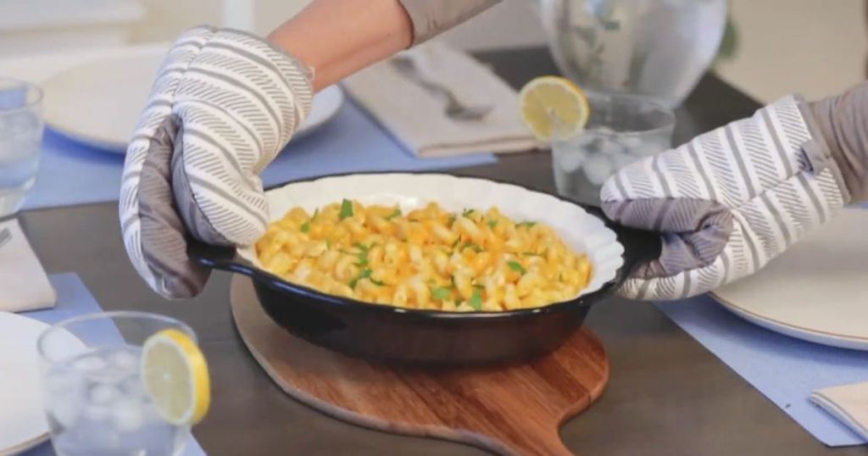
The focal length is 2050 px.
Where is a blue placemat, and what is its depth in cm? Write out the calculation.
Location: (295, 162)
Edges: (38, 175), (490, 154)
Size in the image = √((490 - 38)² + (175 - 154)²) = 452 px
Physical size ≈ 38.5 cm
Depth = focal length × physical size / size in the image = 2050 × 38.5 / 452 = 174.6 cm
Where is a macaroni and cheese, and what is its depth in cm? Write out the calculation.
Location: (423, 257)
Edges: (256, 244), (589, 270)
Size in the image = √((589 - 256)² + (270 - 244)²) = 334 px
Physical size ≈ 23.1 cm
Depth = focal length × physical size / size in the image = 2050 × 23.1 / 334 = 141.8 cm
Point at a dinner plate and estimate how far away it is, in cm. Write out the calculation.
Location: (123, 99)
Edges: (45, 99), (342, 102)
Size in the image = √((342 - 45)² + (102 - 99)²) = 297 px
Physical size ≈ 26.6 cm
Depth = focal length × physical size / size in the image = 2050 × 26.6 / 297 = 183.6 cm
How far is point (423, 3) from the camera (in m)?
1.561
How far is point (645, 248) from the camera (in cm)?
144.4
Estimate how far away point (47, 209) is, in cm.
162.1
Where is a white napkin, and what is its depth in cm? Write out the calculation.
Location: (429, 108)
Edges: (346, 80), (533, 137)
Size in the image = √((533 - 346)² + (137 - 80)²) = 195 px
Physical size ≈ 18.0 cm
Depth = focal length × physical size / size in the image = 2050 × 18.0 / 195 = 189.2 cm
